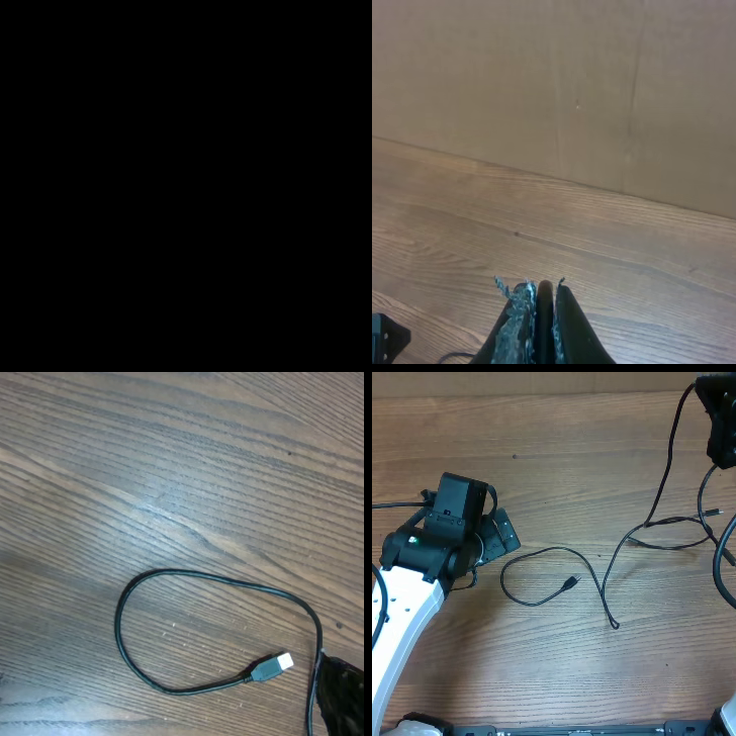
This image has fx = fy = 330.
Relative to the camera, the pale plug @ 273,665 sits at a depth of eleven inches.
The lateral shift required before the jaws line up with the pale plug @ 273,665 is four inches right.
